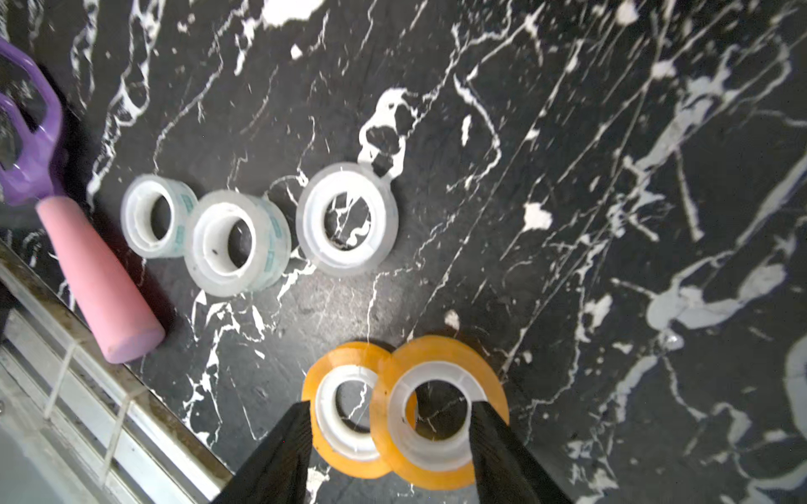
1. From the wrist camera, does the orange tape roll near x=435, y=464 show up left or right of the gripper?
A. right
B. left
A
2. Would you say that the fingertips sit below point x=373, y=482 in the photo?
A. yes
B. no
B
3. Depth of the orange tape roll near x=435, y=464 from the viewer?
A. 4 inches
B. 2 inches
A
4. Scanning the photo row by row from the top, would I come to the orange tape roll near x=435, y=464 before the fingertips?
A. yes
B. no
B
